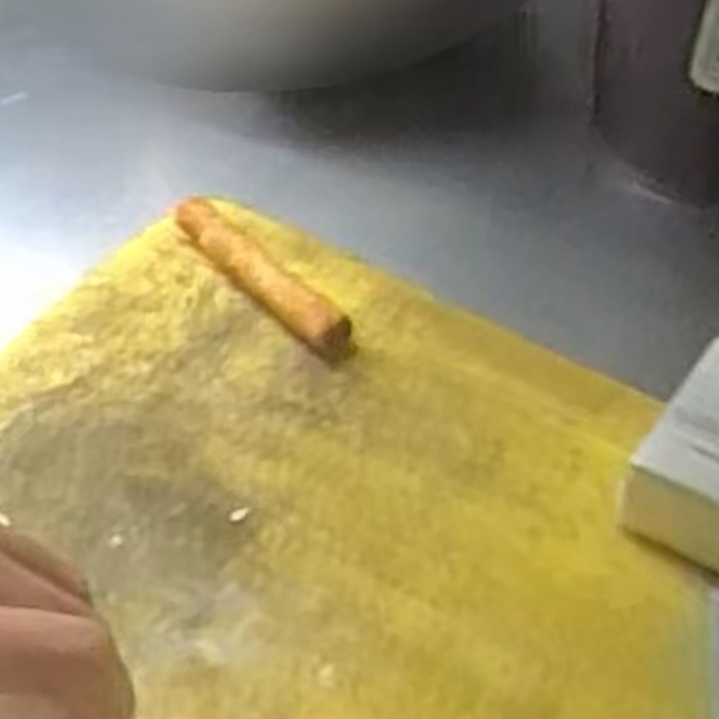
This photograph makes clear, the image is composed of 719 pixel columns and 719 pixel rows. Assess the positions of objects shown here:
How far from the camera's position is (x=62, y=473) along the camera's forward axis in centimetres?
50.4

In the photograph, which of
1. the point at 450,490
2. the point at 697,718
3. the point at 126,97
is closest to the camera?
the point at 697,718

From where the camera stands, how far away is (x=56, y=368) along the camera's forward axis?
1.786 feet

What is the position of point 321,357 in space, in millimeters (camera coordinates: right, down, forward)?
(-16, -1, 538)

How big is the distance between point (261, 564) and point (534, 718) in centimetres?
11.0

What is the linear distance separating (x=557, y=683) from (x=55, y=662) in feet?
0.569

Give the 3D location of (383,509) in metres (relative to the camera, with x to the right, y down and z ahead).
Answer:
(0.009, 0.055, 0.485)

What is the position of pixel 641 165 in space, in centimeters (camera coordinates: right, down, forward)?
(12.9, -8.9, 61.7)

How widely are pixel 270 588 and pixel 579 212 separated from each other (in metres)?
0.269

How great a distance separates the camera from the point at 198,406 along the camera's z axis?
526mm

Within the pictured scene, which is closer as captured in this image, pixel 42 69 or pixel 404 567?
pixel 404 567

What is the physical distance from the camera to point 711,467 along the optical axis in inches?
17.82

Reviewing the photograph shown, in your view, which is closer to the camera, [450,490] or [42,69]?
[450,490]

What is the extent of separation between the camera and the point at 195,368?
1.772 feet

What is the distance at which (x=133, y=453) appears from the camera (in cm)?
50.7

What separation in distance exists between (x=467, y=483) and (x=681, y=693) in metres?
0.108

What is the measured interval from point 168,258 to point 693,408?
0.238 metres

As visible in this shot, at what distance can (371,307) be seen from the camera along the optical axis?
55.6 centimetres

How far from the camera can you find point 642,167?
0.617m

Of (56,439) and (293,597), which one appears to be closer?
(293,597)

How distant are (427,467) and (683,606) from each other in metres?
0.104

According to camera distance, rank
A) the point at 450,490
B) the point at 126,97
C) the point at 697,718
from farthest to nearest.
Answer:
the point at 126,97 → the point at 450,490 → the point at 697,718

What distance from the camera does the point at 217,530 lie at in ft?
1.582
